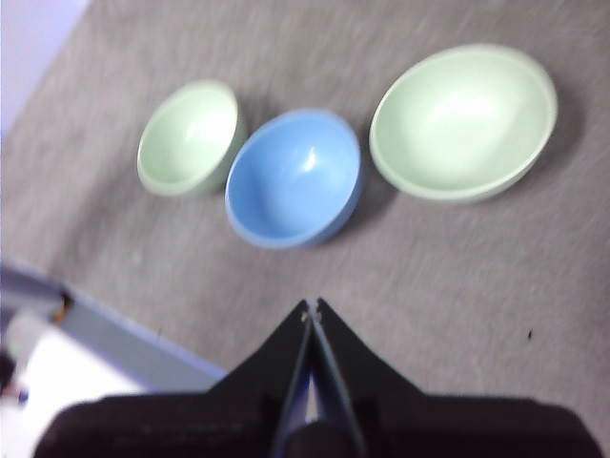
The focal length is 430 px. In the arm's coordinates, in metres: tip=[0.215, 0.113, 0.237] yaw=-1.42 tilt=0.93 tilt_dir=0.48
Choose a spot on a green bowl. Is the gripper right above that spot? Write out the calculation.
Green bowl: pixel (463, 121)
Going straight down, the gripper lands at: (432, 397)
Error right in the image ≈ 0.060 m
Error up in the image ≈ 0.228 m
Image right, in the arm's axes = (cos(yaw), sin(yaw)) = (cos(-1.42), sin(-1.42)) = (0.150, -0.989)
Image up, in the arm's axes = (-sin(yaw), cos(yaw)) = (0.989, 0.150)
Move = error right × image right + error up × image up = 0.060 × (0.150, -0.989) + 0.228 × (0.989, 0.150) = (0.234, -0.025) m
Goal = tip + move = (0.215, 0.113) + (0.234, -0.025) = (0.449, 0.088) m
Distance to move = √(0.234² + (-0.025)²) = 0.235 m
Lined up (within 0.02 m)? 0.235 ≥ 0.02, so no
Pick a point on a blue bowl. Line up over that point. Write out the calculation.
Blue bowl: pixel (293, 176)
Going straight down, the gripper lands at: (432, 397)
Error right in the image ≈ -0.117 m
Error up in the image ≈ 0.224 m
Image right, in the arm's axes = (cos(yaw), sin(yaw)) = (cos(-1.42), sin(-1.42)) = (0.150, -0.989)
Image up, in the arm's axes = (-sin(yaw), cos(yaw)) = (0.989, 0.150)
Move = error right × image right + error up × image up = -0.117 × (0.150, -0.989) + 0.224 × (0.989, 0.150) = (0.204, 0.149) m
Goal = tip + move = (0.215, 0.113) + (0.204, 0.149) = (0.419, 0.262) m
Distance to move = √(0.204² + 0.149²) = 0.253 m
Lined up before moving (within 0.02 m)? 0.253 ≥ 0.02, so no
